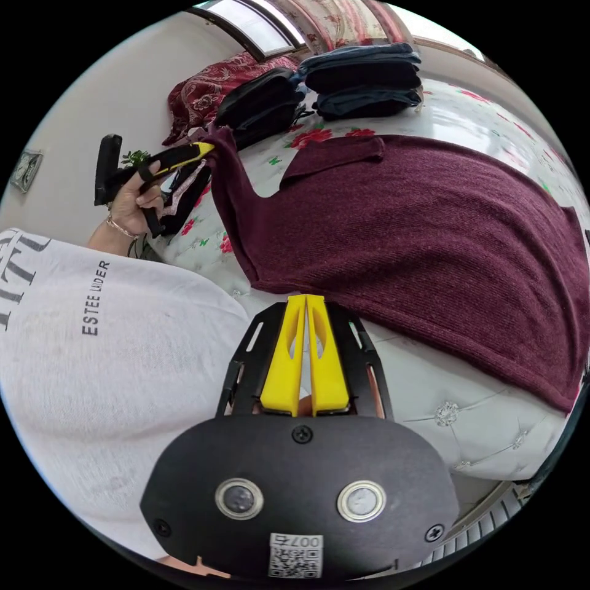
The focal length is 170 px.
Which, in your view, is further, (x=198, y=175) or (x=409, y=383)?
(x=198, y=175)

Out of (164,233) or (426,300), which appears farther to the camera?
(164,233)

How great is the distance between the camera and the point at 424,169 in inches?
8.51

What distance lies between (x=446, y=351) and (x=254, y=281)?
316 mm

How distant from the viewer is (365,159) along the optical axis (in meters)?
0.28

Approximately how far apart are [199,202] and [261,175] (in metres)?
0.34

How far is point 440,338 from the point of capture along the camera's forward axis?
0.504ft

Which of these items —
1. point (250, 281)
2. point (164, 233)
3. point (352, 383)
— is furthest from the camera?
point (164, 233)

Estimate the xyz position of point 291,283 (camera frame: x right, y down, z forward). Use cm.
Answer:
(-0.7, -2.7, 26.1)

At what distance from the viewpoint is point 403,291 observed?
0.656 feet

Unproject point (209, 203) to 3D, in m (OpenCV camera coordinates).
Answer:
(-0.331, -0.369, 0.547)

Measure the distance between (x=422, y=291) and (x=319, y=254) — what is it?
157 millimetres

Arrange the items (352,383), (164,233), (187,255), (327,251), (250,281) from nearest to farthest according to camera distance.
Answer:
1. (352,383)
2. (327,251)
3. (250,281)
4. (187,255)
5. (164,233)

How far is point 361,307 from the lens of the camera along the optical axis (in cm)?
21.0

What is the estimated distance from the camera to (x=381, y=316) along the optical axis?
0.20 m

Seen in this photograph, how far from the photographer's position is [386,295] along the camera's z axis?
0.678 ft

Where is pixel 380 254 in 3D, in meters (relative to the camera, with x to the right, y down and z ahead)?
(0.113, -0.062, 0.210)

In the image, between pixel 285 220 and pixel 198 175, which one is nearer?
pixel 285 220

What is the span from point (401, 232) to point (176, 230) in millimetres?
803

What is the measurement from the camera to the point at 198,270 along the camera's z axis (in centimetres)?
42.6

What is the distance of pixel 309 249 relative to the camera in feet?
0.88

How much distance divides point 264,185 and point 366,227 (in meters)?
0.34

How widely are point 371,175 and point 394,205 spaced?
9.9cm
